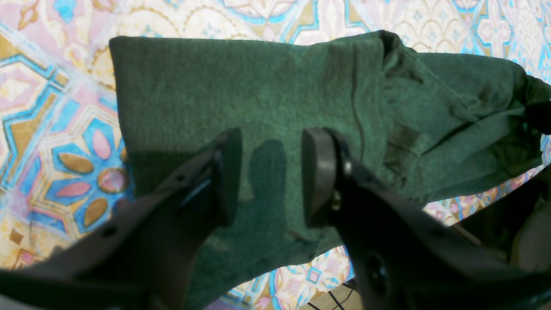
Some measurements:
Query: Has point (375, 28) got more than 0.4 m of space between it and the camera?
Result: No
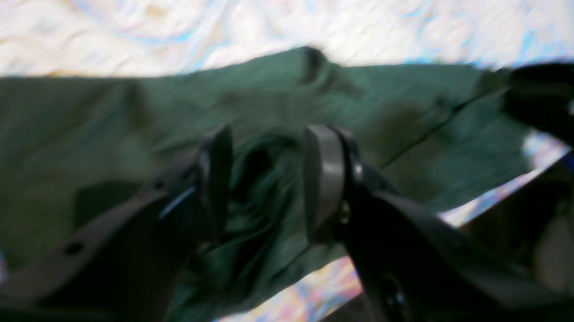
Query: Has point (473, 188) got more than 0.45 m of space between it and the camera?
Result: No
